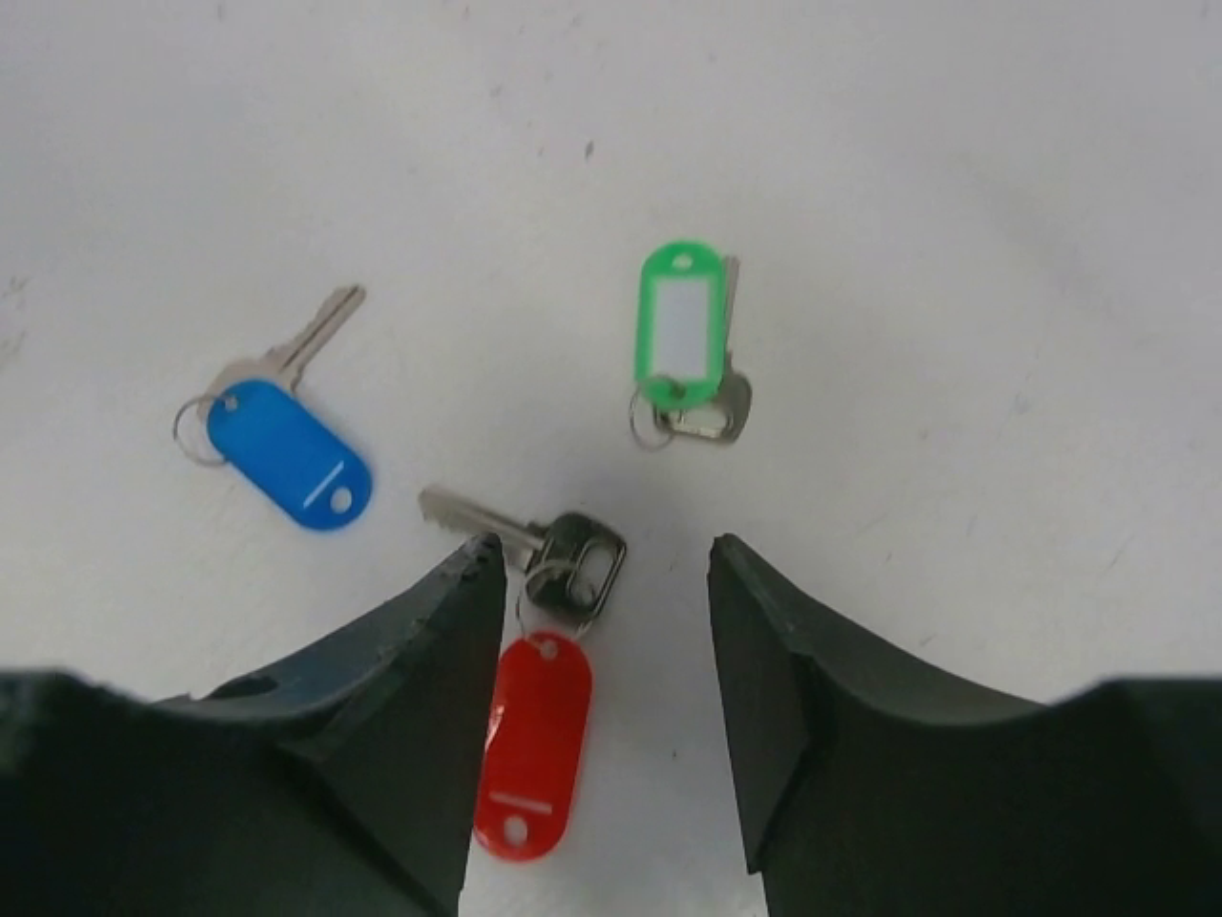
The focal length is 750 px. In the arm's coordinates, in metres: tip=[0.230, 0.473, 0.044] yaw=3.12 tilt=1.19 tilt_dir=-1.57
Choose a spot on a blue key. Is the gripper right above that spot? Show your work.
Blue key: pixel (285, 451)
Where the gripper would land: (613, 574)
Gap right in the image ≈ -0.081 m
Gap up in the image ≈ 0.029 m
Image right, in the arm's axes = (cos(yaw), sin(yaw)) = (cos(3.12), sin(3.12)) = (-1.000, 0.022)
Image up, in the arm's axes = (-sin(yaw), cos(yaw)) = (-0.022, -1.000)
Move = gap right × image right + gap up × image up = -0.081 × (-1.000, 0.022) + 0.029 × (-0.022, -1.000) = (0.080, -0.031) m
Target = tip + move = (0.230, 0.473) + (0.080, -0.031) = (0.310, 0.442) m
Distance to move = √(0.080² + (-0.031)²) = 0.086 m
Lined up (within 0.02 m)? 0.086 ≥ 0.02, so no
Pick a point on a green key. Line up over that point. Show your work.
Green key: pixel (684, 342)
Where the gripper would land: (613, 574)
Gap right in the image ≈ 0.018 m
Gap up in the image ≈ 0.059 m
Image right, in the arm's axes = (cos(yaw), sin(yaw)) = (cos(3.12), sin(3.12)) = (-1.000, 0.022)
Image up, in the arm's axes = (-sin(yaw), cos(yaw)) = (-0.022, -1.000)
Move = gap right × image right + gap up × image up = 0.018 × (-1.000, 0.022) + 0.059 × (-0.022, -1.000) = (-0.019, -0.059) m
Target = tip + move = (0.230, 0.473) + (-0.019, -0.059) = (0.211, 0.414) m
Distance to move = √((-0.019)² + (-0.059)²) = 0.062 m
Lined up before the move (within 0.02 m)? 0.062 ≥ 0.02, so no
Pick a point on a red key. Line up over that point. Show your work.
Red key: pixel (529, 734)
Where the gripper would land: (613, 574)
Gap right in the image ≈ -0.017 m
Gap up in the image ≈ -0.035 m
Image right, in the arm's axes = (cos(yaw), sin(yaw)) = (cos(3.12), sin(3.12)) = (-1.000, 0.022)
Image up, in the arm's axes = (-sin(yaw), cos(yaw)) = (-0.022, -1.000)
Move = gap right × image right + gap up × image up = -0.017 × (-1.000, 0.022) + (-0.035) × (-0.022, -1.000) = (0.018, 0.035) m
Target = tip + move = (0.230, 0.473) + (0.018, 0.035) = (0.248, 0.508) m
Distance to move = √(0.018² + 0.035²) = 0.039 m
Lined up before the move (within 0.02 m)? 0.039 ≥ 0.02, so no
